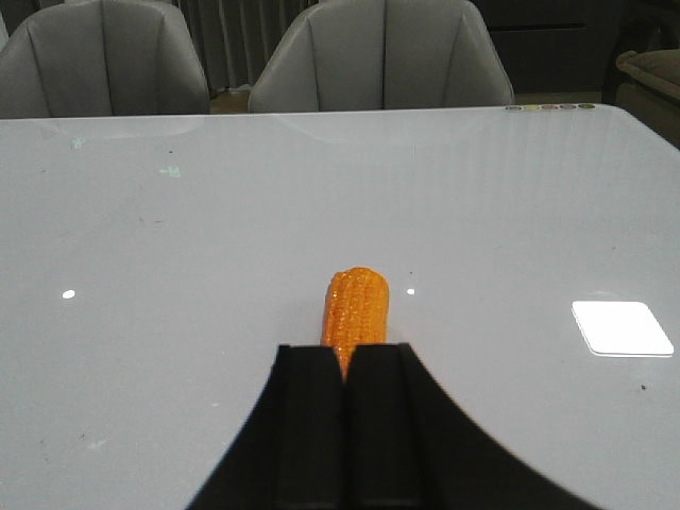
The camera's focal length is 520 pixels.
please estimate depth for point (426,389)
Use centimeters. 9.4 centimeters
Give me the range from the camera to point (582,410). Use centimeters. 31.6 centimeters
Depth order question: does point (39,107) come after point (22,401) going away from the camera? yep
If you measured from the camera, would point (141,329) or point (126,134) be closer? point (141,329)
How much distance lies between point (426,389) and point (141,329), point to point? Use centimeters. 35.1 centimeters
Checking: how far is point (169,247) from my camera right now? Use centimeters. 51.2 centimeters
